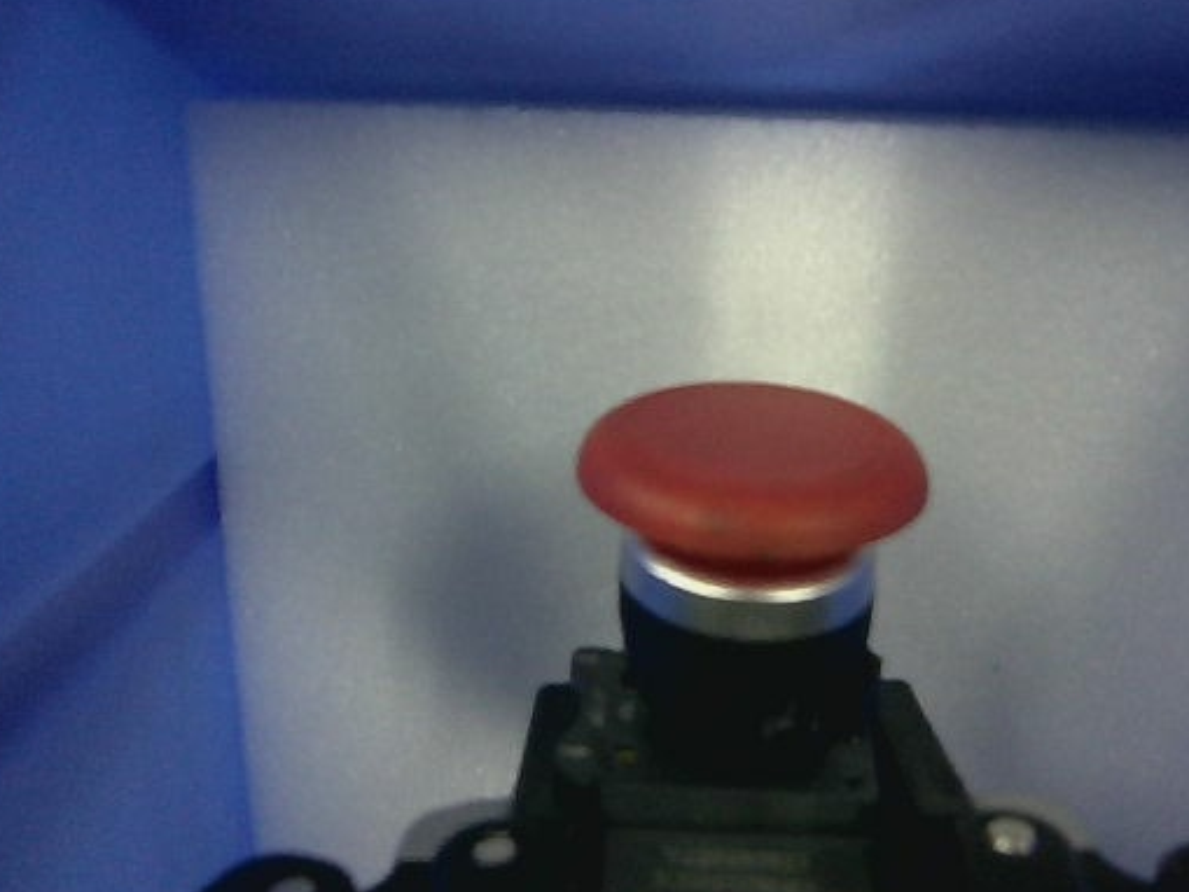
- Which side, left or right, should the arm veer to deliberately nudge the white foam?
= right
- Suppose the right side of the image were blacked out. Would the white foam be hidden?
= yes
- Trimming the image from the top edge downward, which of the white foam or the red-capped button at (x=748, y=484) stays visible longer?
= the red-capped button
